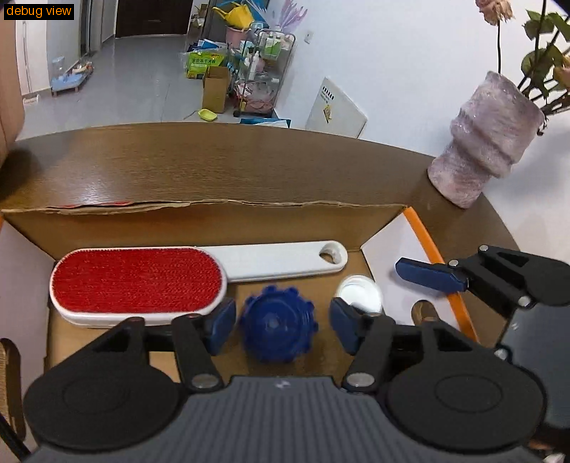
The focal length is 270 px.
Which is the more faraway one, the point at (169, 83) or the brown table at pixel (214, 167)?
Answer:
The point at (169, 83).
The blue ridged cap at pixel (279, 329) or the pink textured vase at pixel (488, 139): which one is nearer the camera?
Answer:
The blue ridged cap.
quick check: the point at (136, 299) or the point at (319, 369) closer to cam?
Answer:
The point at (136, 299).
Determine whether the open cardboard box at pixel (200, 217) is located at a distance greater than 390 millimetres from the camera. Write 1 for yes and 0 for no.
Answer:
0
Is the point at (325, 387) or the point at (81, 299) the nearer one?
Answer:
The point at (325, 387).
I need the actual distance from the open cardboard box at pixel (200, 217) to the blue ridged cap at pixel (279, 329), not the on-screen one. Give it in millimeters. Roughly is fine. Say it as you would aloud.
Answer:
Eighty-eight millimetres.
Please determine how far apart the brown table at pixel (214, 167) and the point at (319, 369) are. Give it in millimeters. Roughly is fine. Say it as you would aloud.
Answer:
Two hundred twenty-six millimetres.
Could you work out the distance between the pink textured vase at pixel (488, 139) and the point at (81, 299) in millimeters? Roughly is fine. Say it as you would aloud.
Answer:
Five hundred four millimetres.
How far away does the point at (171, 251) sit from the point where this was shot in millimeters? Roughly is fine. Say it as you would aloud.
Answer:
One hundred seventy millimetres.
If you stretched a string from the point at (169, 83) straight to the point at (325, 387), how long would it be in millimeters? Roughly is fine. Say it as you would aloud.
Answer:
Two thousand five hundred forty-three millimetres.
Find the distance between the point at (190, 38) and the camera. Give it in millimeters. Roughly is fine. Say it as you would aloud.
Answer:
Two thousand seven hundred twenty-two millimetres.
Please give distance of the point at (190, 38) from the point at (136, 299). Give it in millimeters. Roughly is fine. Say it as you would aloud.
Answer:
Three thousand nine hundred seventy-six millimetres.
